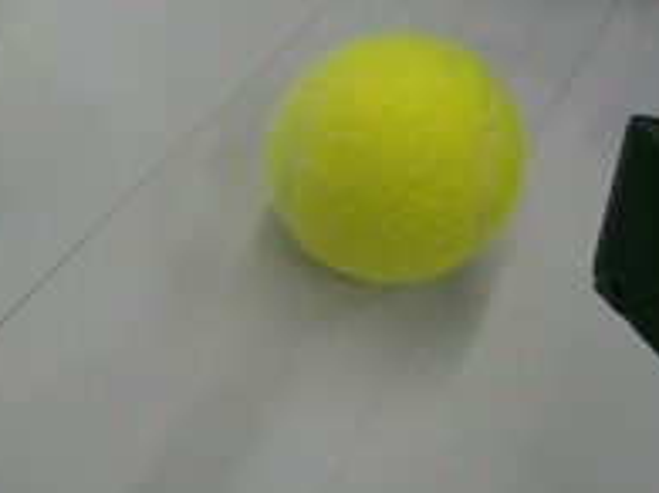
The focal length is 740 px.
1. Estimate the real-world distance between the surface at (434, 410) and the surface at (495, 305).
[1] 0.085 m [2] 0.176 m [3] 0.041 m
3
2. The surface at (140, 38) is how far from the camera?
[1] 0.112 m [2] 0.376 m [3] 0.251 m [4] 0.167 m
3
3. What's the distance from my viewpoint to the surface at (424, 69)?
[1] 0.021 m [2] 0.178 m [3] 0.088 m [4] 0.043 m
2
